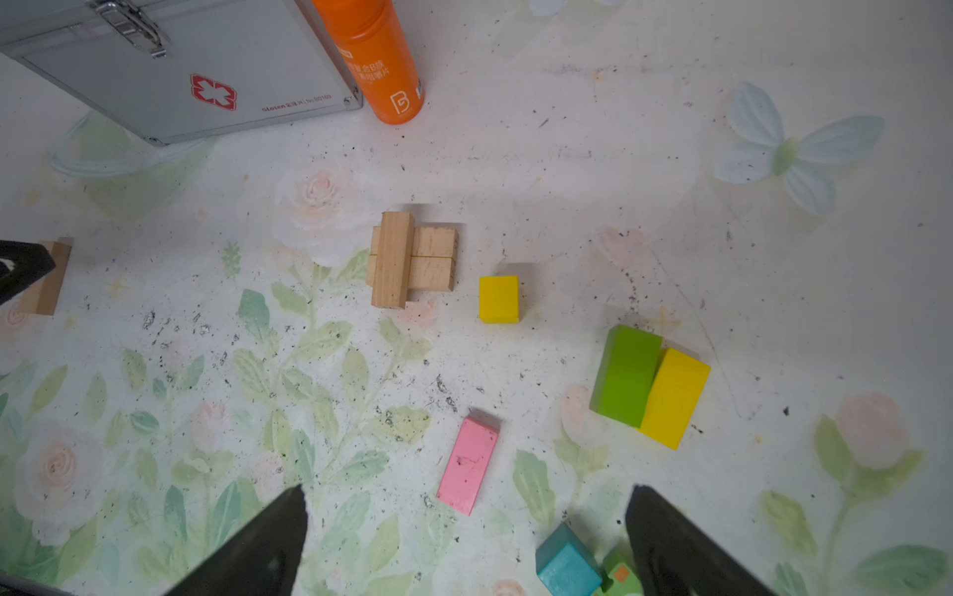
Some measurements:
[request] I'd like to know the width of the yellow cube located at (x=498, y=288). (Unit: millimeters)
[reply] Somewhere near 30 mm.
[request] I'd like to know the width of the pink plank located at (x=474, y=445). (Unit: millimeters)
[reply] Somewhere near 28 mm.
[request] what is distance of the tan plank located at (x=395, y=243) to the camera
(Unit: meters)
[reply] Estimated at 0.273 m.
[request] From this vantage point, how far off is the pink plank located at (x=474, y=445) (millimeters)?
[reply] Estimated at 252 mm.
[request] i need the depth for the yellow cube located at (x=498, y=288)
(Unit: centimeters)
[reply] Close to 25.1 cm.
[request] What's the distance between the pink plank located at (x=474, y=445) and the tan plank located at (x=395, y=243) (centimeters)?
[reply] Somewhere around 16.2 cm.
